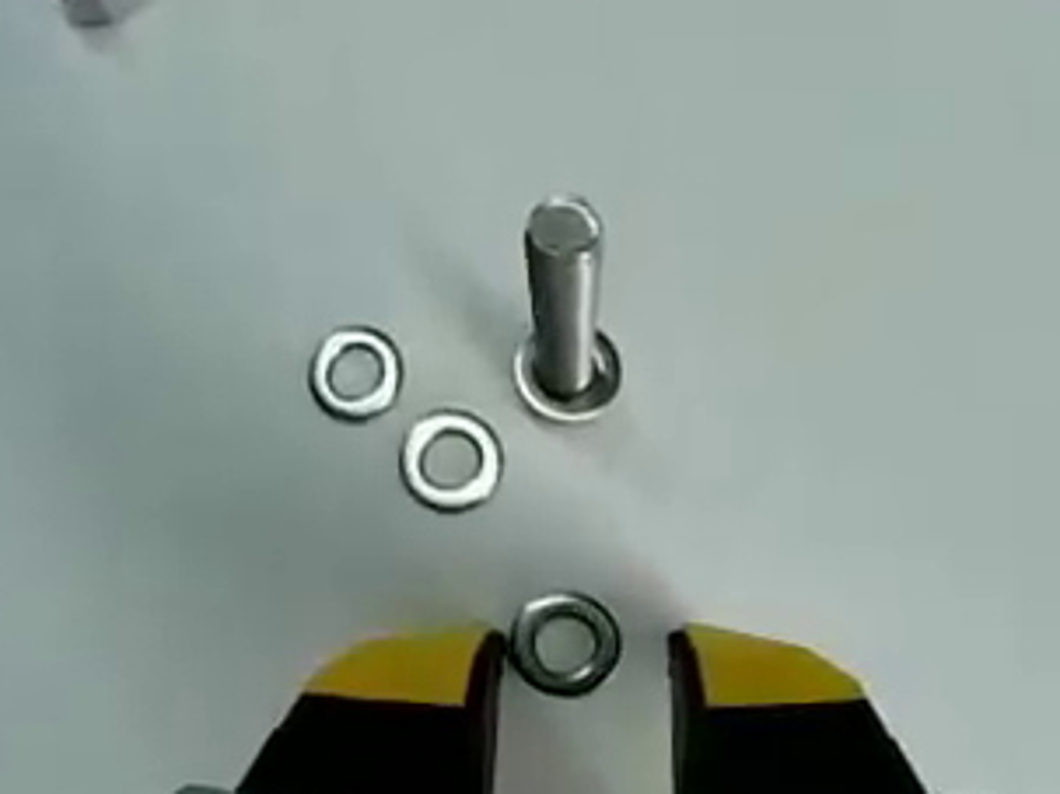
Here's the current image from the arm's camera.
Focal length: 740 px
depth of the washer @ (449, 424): 14 cm
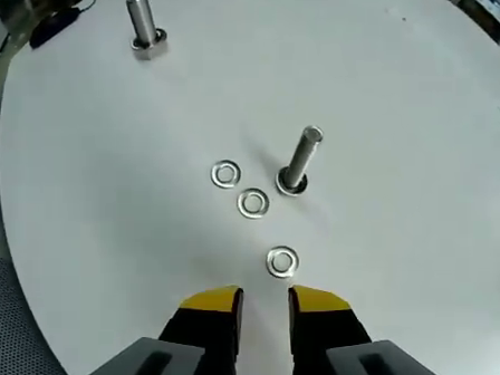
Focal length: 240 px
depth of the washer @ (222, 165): 15 cm
